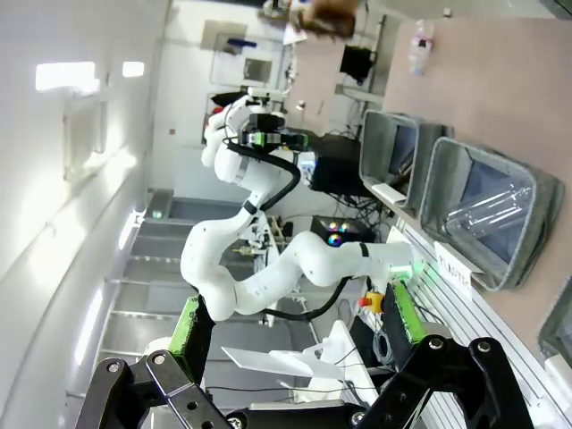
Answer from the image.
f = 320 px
quick check: the spot at <91, 160> or the spot at <170, 282> closer to cam?
A) the spot at <170, 282> B) the spot at <91, 160>
Answer: B) the spot at <91, 160>
Estimate the true distance between the spot at <93, 122> and the spot at <102, 189>.
A) 1.43 meters B) 0.80 meters C) 0.45 meters
Answer: B) 0.80 meters
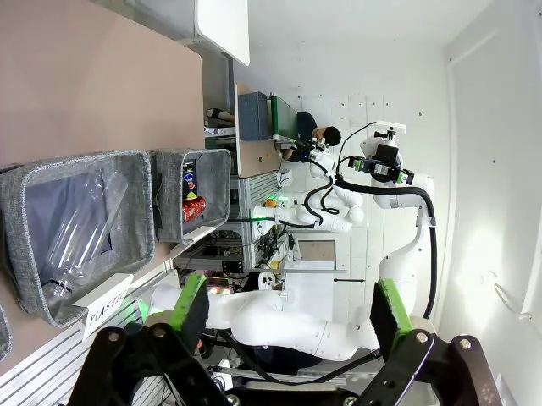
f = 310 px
quick check: the spot at <477, 240> or the spot at <498, 214> closer to cam?
A) the spot at <498, 214> B) the spot at <477, 240>
Answer: A) the spot at <498, 214>
Estimate the true distance between the spot at <471, 77> and the spot at <498, 214>.
A) 3.78 meters B) 1.34 meters C) 2.25 meters
Answer: B) 1.34 meters
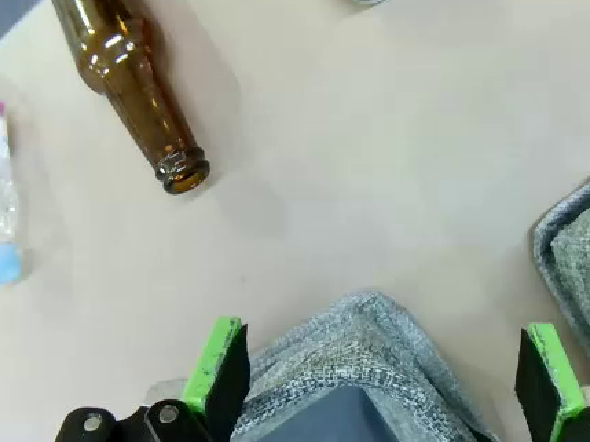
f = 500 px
quick check: the spot at <282, 138> or the spot at <36, 205> closer to cam?
A) the spot at <282, 138> B) the spot at <36, 205>
Answer: A) the spot at <282, 138>
Estimate the true distance between the spot at <169, 226> and the spot at <279, 72>.
A) 0.10 meters B) 0.19 meters C) 0.35 meters
Answer: A) 0.10 meters
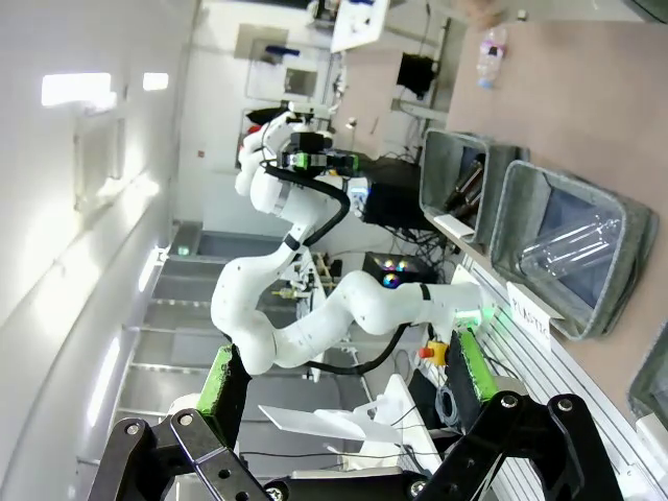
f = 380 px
quick check: the spot at <195, 150> or the spot at <96, 169> closer to cam?
A) the spot at <96, 169> B) the spot at <195, 150>
Answer: A) the spot at <96, 169>
Estimate the true distance between the spot at <94, 295> and the spot at <395, 183>.
A) 2.54 meters B) 9.55 meters C) 6.14 meters D) 3.95 meters
Answer: A) 2.54 meters
